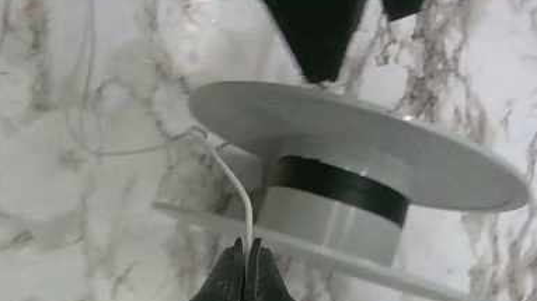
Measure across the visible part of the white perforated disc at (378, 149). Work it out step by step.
True span ≈ 18.1 cm
Opposite edges: (193, 93), (527, 194)
Span in the image = √((527 − 193)² + (194 − 93)²) = 349 px
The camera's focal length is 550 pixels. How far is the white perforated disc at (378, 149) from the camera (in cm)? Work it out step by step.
Depth = focal length × true span ÷ span in the image = 550 × 18.1 ÷ 349 = 28.5 cm
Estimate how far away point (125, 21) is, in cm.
38.7
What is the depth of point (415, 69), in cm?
45.9
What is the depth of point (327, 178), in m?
0.284
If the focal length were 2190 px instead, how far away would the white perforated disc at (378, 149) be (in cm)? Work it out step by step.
Depth = focal length × true span ÷ span in the image = 2190 × 18.1 ÷ 349 = 113.6 cm
